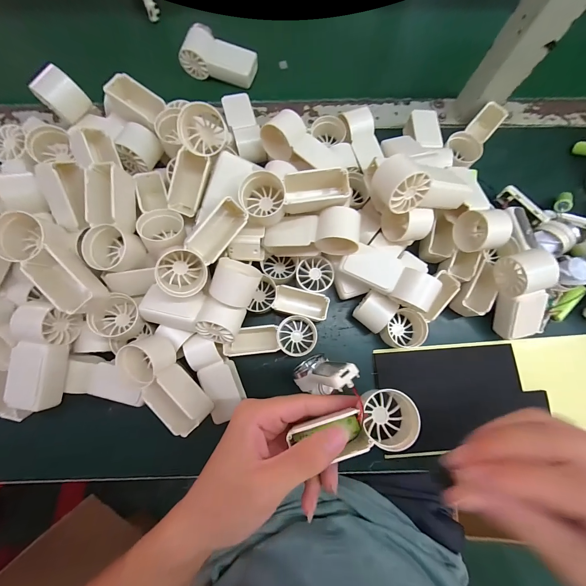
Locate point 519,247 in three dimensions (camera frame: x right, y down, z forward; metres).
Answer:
(0.241, -0.048, 0.299)

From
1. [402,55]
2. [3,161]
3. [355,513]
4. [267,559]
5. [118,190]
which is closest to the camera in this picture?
[118,190]

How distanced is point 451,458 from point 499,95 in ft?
1.290

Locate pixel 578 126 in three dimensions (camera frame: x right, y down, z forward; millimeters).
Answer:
(375, -219, 368)

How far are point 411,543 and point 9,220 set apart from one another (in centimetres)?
51.5

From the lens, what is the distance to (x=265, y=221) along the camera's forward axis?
269 millimetres

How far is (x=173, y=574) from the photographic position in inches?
7.31

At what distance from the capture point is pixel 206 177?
10.03 inches

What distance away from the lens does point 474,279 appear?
0.950 ft

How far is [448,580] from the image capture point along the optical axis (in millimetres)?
295

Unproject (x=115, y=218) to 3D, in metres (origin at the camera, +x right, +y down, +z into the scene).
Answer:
(-0.153, -0.065, 0.242)

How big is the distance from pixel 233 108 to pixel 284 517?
49.5cm

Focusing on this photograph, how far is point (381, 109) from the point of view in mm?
372

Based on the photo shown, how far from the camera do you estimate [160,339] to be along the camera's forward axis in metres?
0.264

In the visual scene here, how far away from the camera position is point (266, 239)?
27.5cm

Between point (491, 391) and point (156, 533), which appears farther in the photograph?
point (491, 391)

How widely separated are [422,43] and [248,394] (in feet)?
2.861

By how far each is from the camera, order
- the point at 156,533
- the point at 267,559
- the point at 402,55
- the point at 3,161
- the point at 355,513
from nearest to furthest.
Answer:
the point at 156,533 < the point at 3,161 < the point at 267,559 < the point at 355,513 < the point at 402,55

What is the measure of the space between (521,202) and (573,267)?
8.6cm

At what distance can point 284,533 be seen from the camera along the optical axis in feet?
1.061

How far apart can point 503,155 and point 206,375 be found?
0.441 m

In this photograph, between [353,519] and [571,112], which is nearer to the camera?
[353,519]
